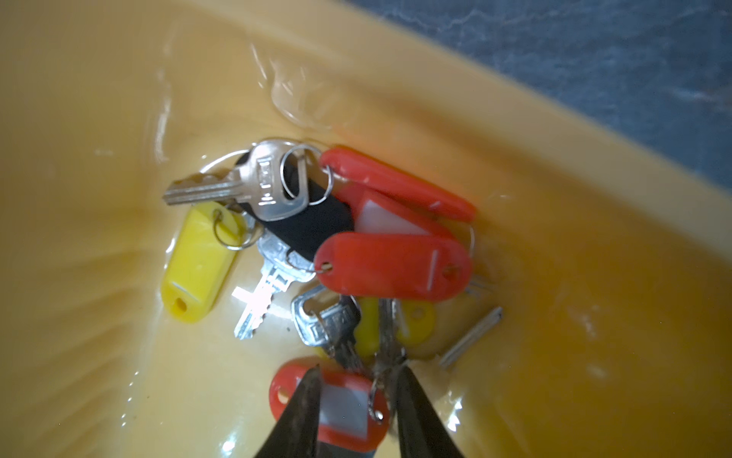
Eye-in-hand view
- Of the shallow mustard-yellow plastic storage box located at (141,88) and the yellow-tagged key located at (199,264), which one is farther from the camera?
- I'd go with the yellow-tagged key.
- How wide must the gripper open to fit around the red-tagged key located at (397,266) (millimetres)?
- Best guess: 19 millimetres.
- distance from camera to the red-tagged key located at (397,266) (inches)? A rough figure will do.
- Around 3 inches.
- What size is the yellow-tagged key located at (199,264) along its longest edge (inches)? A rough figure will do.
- About 2 inches, I think.
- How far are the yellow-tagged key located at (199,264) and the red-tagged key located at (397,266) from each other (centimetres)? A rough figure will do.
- ~7 centimetres
